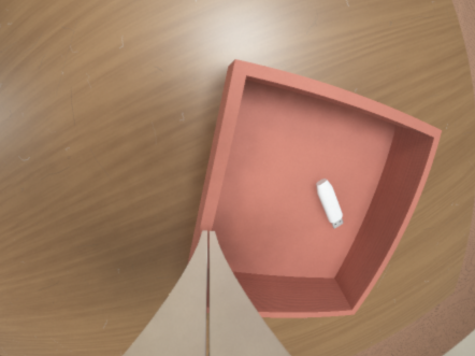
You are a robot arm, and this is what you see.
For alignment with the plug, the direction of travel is right.
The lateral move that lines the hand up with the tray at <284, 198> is 4.7 cm to the right.
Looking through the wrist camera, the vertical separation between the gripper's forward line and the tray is 0.2 cm up.
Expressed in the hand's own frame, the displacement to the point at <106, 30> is 5.9 cm to the left, 10.4 cm up and 4.1 cm forward.
